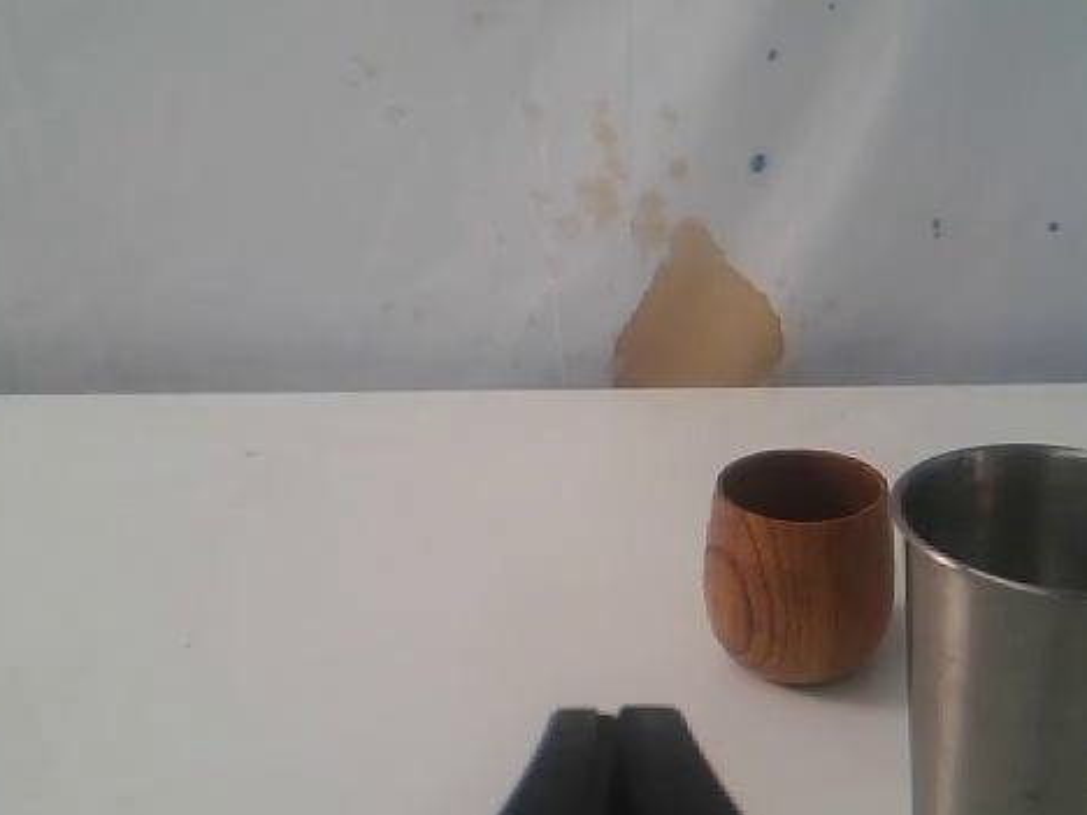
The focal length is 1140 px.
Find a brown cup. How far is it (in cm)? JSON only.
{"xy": [797, 565], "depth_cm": 40.6}
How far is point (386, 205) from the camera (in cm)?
70.9
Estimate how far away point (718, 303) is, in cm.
72.8
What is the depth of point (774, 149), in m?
0.684
